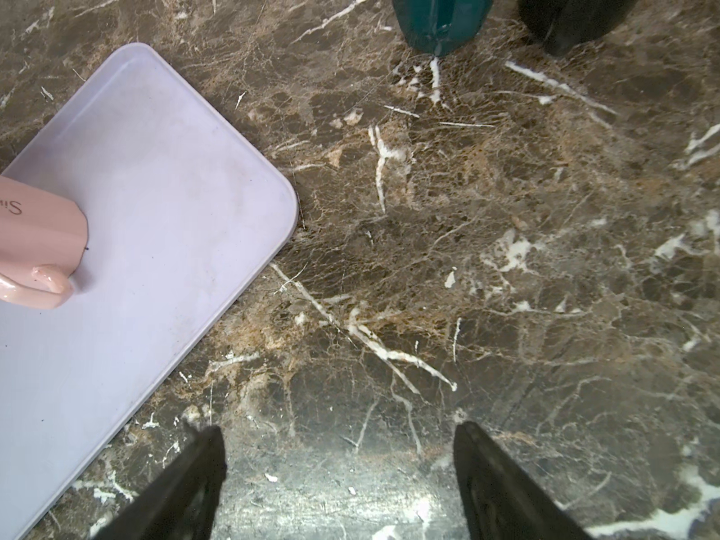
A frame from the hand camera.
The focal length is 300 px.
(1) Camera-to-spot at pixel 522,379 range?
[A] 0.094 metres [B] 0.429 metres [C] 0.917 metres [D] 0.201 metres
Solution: [D] 0.201 metres
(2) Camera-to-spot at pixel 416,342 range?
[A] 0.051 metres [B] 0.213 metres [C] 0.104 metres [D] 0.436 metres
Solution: [B] 0.213 metres
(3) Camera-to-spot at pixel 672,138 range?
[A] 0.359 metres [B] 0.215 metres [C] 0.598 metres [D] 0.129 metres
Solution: [B] 0.215 metres
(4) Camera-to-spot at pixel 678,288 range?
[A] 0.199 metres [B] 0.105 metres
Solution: [A] 0.199 metres
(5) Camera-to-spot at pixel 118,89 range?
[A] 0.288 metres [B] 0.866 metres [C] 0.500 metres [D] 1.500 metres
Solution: [A] 0.288 metres
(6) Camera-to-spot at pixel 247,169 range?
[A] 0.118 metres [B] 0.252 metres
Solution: [B] 0.252 metres
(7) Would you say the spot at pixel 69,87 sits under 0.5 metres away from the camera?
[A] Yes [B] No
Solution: [A] Yes
